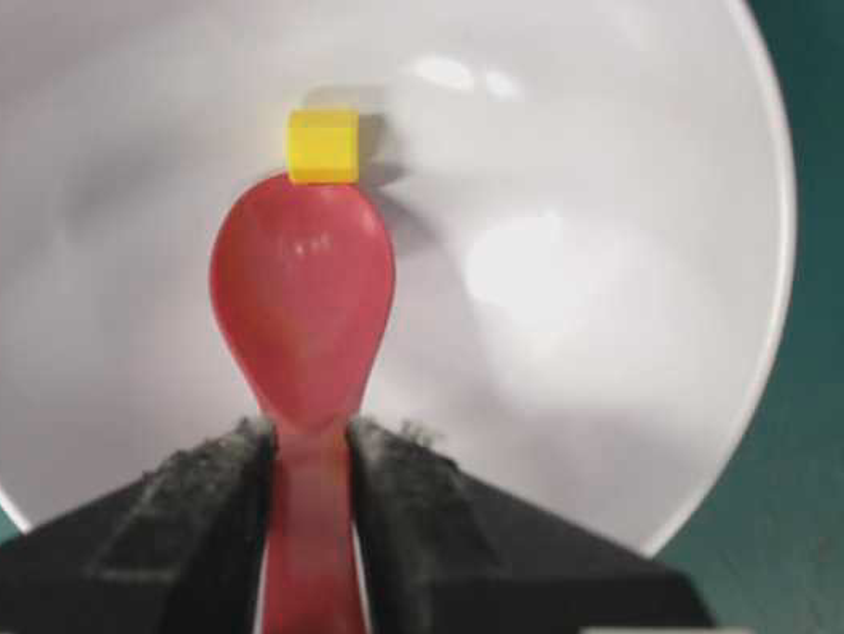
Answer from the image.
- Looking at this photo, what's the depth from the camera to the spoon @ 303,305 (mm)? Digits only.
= 186
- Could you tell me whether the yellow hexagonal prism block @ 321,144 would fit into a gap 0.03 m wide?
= yes
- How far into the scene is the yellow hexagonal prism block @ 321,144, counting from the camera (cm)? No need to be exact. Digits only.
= 20
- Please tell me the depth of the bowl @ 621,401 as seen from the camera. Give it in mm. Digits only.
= 197
